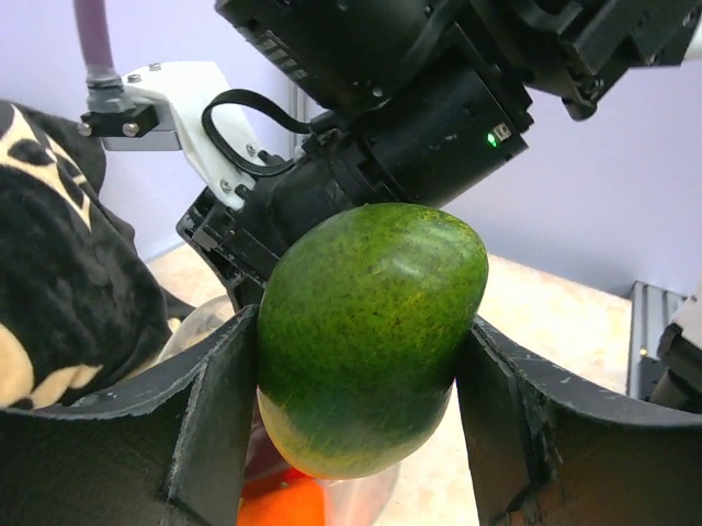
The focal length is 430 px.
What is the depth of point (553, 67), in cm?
14.5
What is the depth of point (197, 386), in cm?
8.6
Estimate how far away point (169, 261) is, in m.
0.702
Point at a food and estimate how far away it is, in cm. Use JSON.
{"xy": [371, 301], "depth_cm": 10.3}
